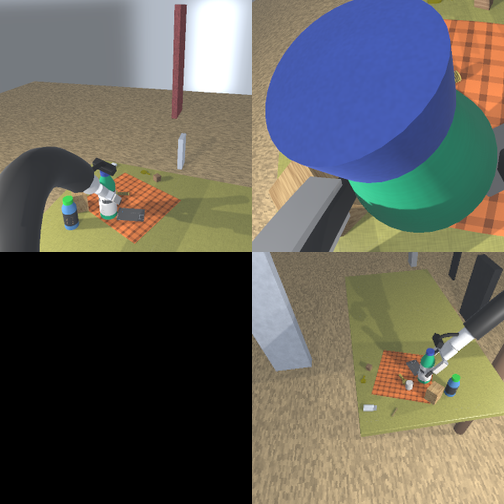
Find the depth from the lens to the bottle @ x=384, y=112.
Approximately 2.2 cm.
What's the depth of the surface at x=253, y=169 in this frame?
Approximately 161.6 cm.
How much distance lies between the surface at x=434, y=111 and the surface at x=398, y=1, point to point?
Approximately 1.9 cm.
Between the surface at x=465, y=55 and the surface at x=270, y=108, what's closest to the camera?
The surface at x=270, y=108.
